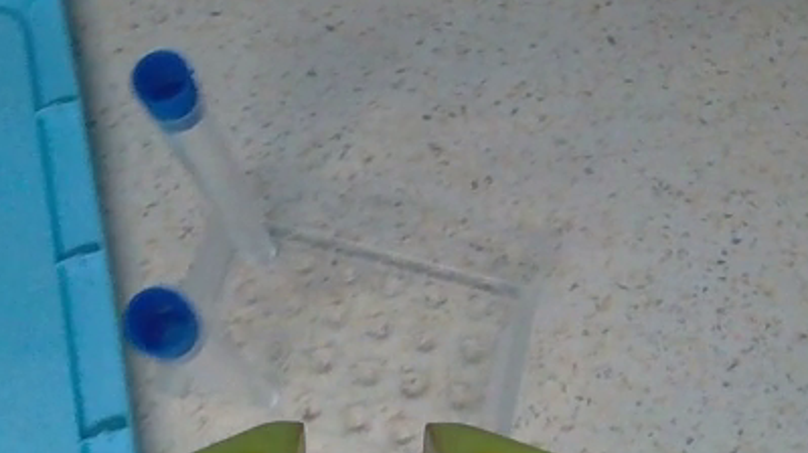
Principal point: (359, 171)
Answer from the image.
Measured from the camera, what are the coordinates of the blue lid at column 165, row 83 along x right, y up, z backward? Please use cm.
(-4.8, 2.2, -19.4)
